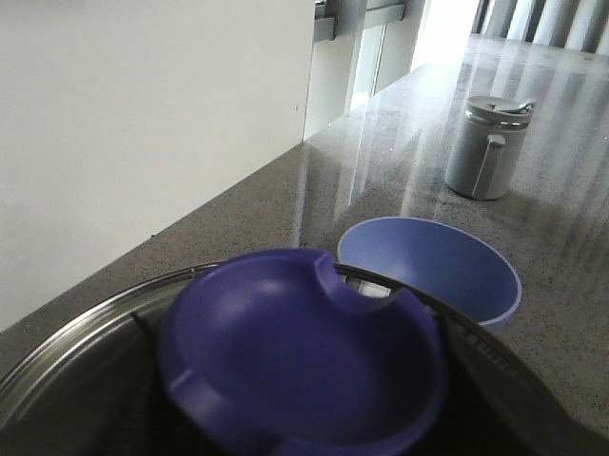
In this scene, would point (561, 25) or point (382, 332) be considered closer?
point (382, 332)

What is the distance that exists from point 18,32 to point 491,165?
1.724 ft

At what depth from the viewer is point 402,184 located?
0.661 meters

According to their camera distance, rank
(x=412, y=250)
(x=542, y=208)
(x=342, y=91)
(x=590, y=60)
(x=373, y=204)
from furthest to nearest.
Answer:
(x=590, y=60), (x=342, y=91), (x=542, y=208), (x=373, y=204), (x=412, y=250)

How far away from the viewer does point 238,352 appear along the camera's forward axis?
0.349 ft

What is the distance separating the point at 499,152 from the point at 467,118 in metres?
0.065

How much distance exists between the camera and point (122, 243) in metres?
0.449

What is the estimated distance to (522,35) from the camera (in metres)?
2.071

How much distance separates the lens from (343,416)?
9.4 cm

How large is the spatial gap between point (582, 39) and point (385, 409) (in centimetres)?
231.1

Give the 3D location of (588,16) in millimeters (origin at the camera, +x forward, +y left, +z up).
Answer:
(1928, -1156, 785)

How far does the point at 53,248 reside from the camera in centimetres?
37.6

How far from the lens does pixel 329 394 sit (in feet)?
0.324

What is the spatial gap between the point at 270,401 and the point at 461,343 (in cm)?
4.1

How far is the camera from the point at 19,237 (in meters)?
0.344

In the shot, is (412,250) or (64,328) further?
(412,250)

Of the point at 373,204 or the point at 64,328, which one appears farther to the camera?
the point at 373,204

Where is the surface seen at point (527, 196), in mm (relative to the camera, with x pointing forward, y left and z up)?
(668, -315, 18)

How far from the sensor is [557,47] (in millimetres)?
2002

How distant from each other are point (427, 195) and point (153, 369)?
0.587m

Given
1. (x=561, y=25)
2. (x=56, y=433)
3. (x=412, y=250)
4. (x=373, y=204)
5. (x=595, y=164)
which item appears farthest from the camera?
(x=561, y=25)

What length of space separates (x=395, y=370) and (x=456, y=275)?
0.363m

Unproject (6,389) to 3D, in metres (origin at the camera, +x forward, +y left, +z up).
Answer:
(0.151, 0.096, -0.058)
